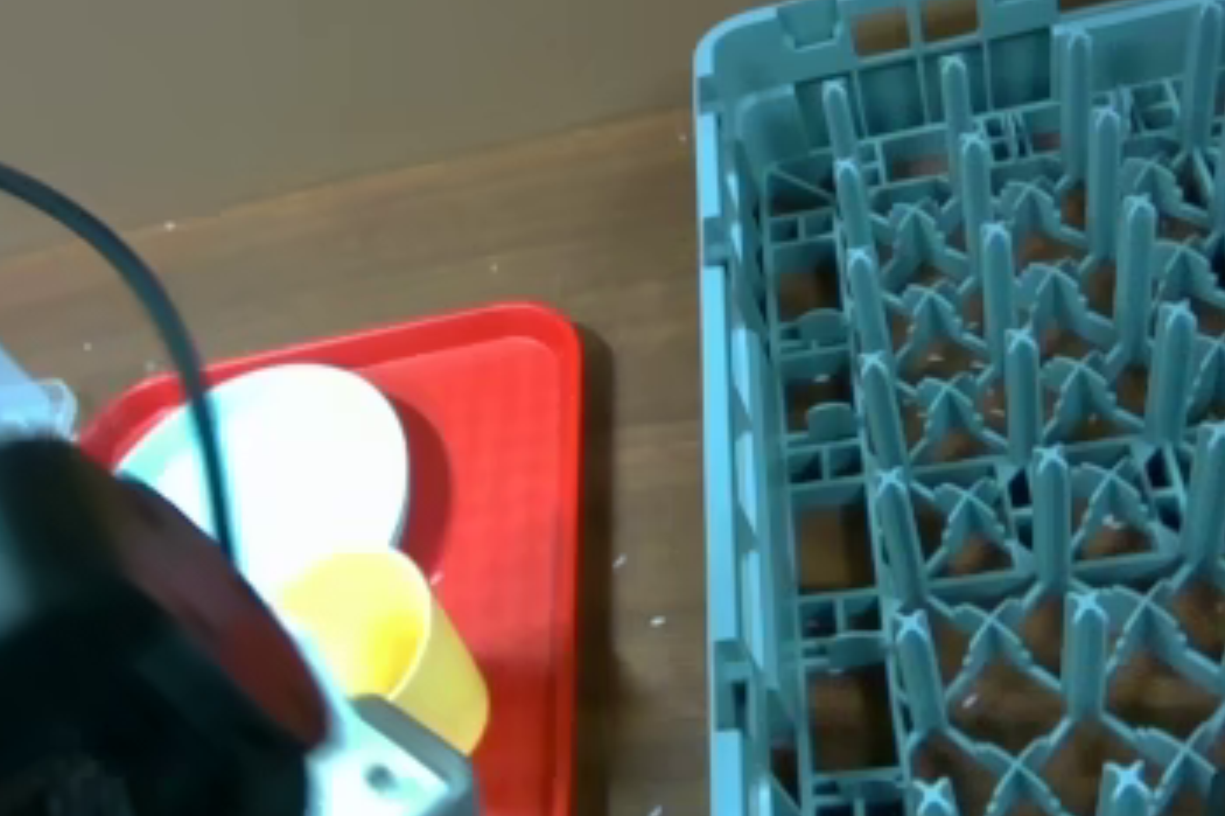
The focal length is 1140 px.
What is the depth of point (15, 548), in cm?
15.0
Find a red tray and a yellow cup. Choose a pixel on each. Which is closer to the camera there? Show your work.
Red tray: pixel (477, 369), depth ≈ 59.1 cm
Yellow cup: pixel (362, 607), depth ≈ 42.3 cm
Compare the depths: 42.3 < 59.1
Closer: yellow cup
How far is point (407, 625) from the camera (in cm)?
41.7
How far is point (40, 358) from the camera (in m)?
0.712
